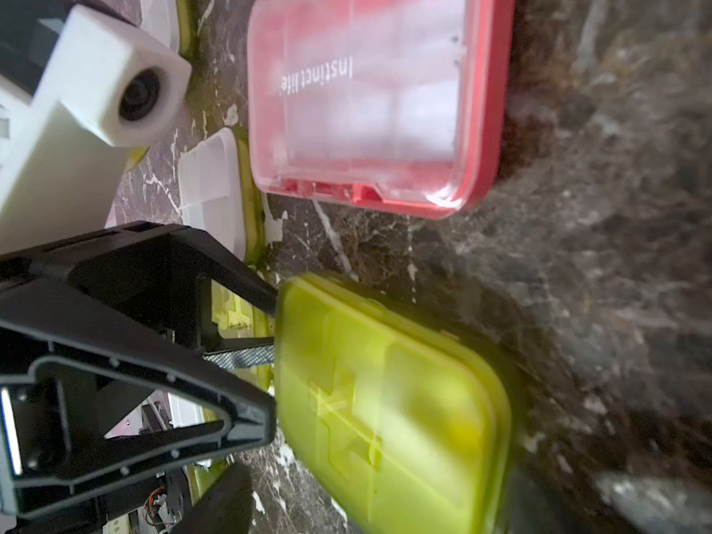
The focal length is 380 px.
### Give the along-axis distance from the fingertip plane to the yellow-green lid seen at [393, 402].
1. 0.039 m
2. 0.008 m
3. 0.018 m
3

